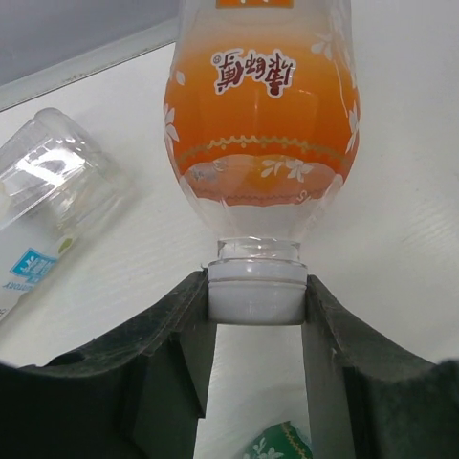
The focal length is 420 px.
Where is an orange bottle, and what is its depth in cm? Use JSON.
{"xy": [261, 98], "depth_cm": 10.4}
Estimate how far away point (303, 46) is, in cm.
10.8
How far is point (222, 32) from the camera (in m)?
0.11
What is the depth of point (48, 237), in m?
0.23
